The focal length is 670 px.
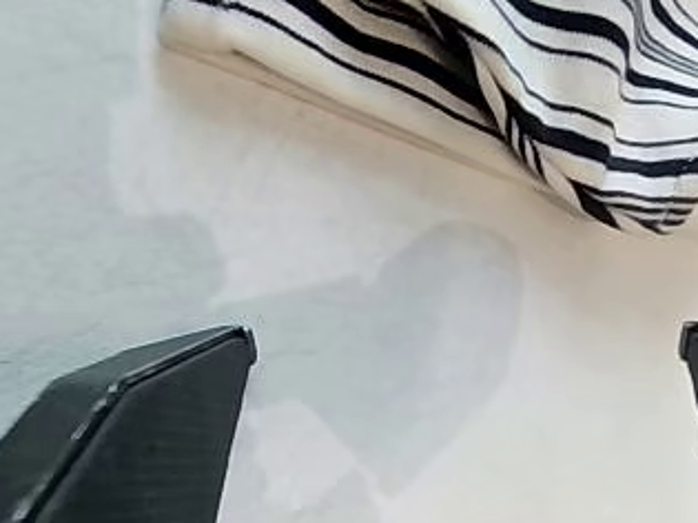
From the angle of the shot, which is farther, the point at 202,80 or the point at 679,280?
the point at 679,280

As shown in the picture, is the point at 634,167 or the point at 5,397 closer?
the point at 5,397

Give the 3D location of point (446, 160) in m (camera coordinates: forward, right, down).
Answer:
(0.131, 0.019, -0.020)

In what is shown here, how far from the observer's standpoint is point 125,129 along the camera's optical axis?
10.7 centimetres

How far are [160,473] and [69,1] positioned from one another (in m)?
0.07

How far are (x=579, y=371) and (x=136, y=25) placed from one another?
10.7 centimetres

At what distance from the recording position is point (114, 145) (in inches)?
4.15

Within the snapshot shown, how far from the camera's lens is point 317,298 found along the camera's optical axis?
0.389ft

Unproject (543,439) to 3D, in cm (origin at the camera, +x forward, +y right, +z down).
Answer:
(13.9, 4.2, 3.9)

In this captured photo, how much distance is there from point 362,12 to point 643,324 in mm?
96

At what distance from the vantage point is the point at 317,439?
117 millimetres

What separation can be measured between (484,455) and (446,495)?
0.01m

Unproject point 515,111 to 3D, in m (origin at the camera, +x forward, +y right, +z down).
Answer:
(0.124, 0.031, -0.028)

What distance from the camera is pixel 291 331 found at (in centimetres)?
11.6

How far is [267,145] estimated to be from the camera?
11.6 centimetres

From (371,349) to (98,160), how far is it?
2.05 inches

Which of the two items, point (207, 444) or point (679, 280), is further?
point (679, 280)

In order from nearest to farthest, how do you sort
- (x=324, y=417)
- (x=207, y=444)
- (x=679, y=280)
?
(x=207, y=444)
(x=324, y=417)
(x=679, y=280)

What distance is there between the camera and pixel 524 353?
0.14 m

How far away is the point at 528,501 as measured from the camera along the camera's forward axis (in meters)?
0.14

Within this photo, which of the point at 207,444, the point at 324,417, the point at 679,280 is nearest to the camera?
the point at 207,444

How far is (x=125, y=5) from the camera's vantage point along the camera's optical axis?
0.11 m

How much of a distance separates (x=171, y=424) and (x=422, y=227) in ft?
0.21
